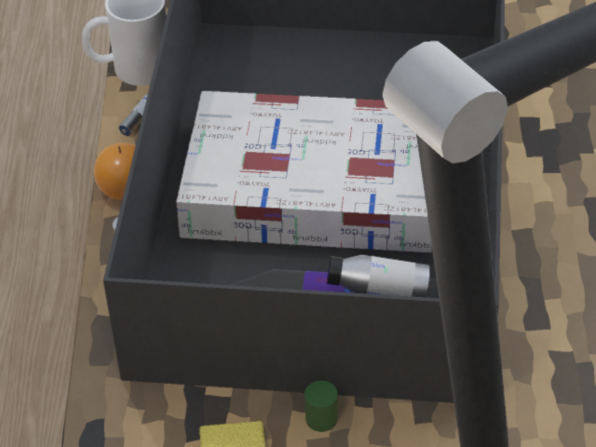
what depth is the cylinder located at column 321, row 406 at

1.63 metres

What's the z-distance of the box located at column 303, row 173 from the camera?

1.83 metres

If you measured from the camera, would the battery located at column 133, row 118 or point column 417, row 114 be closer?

Point column 417, row 114

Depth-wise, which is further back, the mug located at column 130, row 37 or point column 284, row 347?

The mug located at column 130, row 37

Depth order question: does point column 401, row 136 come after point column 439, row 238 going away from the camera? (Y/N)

Y

